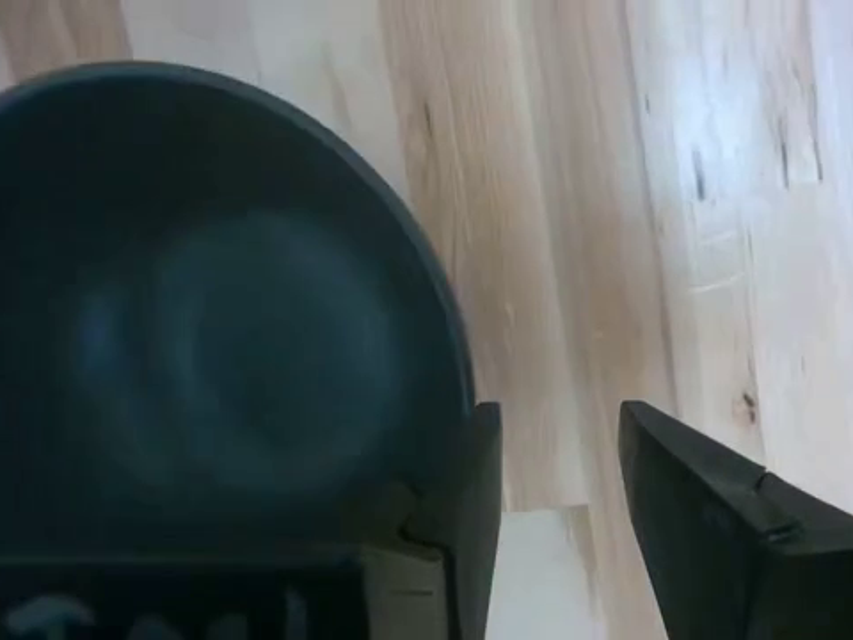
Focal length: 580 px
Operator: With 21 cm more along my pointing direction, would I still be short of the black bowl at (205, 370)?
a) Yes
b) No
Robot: b)
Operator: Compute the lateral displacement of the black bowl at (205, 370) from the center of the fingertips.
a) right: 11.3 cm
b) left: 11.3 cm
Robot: b)
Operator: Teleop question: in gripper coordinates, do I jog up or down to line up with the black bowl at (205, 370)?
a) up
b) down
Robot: b)
